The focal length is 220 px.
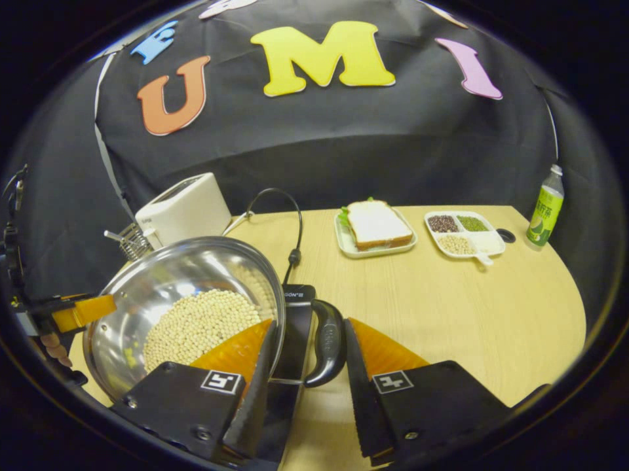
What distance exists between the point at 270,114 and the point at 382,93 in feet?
1.02

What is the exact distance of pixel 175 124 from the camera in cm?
47.3

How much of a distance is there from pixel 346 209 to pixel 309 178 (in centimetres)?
19.5

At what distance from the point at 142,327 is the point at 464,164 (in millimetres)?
890

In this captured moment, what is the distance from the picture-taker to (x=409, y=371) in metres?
0.07

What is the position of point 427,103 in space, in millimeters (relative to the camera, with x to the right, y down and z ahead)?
(323, -426, 415)

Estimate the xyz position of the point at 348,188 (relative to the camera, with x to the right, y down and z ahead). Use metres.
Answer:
(0.102, -0.159, 0.606)

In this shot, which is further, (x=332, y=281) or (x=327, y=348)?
(x=332, y=281)

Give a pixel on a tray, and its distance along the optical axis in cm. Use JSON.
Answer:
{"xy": [344, 245], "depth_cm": 39.3}

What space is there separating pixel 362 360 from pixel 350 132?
57.5 cm

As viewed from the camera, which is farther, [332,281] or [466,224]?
[466,224]

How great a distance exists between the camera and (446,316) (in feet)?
0.77

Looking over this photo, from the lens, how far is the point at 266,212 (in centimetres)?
66.6

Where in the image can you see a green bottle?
(544, 209)

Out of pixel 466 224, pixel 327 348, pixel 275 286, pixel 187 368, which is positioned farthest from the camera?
pixel 466 224

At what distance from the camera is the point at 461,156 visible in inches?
19.73

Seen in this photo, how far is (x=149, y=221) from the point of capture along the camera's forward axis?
0.31m

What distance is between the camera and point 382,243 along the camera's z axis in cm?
36.1

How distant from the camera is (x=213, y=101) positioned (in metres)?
0.45

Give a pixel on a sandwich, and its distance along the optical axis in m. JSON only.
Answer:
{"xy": [377, 224], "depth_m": 0.395}
